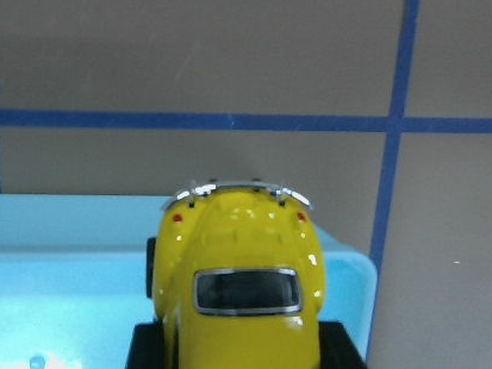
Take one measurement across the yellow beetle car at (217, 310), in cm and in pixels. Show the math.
Physical size ≈ 4.3 cm
Edge pixels: (155, 310), (319, 310)
Size in pixels = 319 − 155 = 164 px
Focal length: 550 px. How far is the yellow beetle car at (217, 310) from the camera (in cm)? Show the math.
Distance from the camera = focal length × physical size ÷ size in pixels = 550 × 4.3 ÷ 164 = 14.4 cm
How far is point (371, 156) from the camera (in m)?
0.34
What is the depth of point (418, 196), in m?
0.36
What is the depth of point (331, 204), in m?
0.35
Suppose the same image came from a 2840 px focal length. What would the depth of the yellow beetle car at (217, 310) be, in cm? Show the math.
Distance from the camera = focal length × physical size ÷ size in pixels = 2840 × 4.3 ÷ 164 = 74.5 cm
